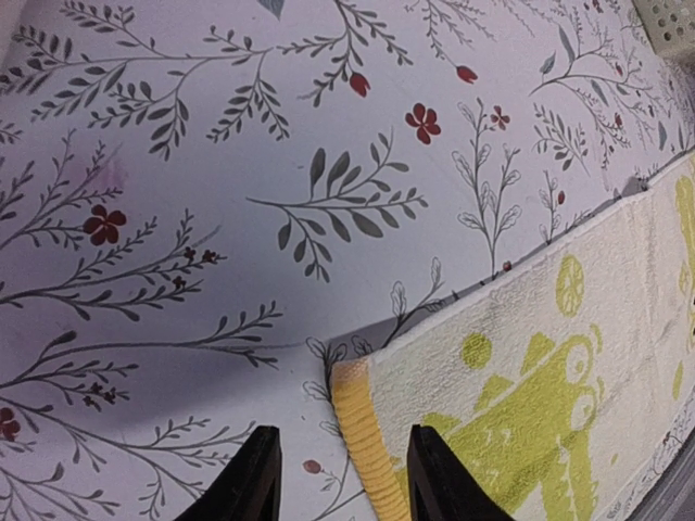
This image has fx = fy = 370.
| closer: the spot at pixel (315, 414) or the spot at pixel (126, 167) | spot at pixel (126, 167) |
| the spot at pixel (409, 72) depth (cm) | 14 |
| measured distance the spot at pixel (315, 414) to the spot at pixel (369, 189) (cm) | 9 |
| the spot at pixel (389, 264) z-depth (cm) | 14 |
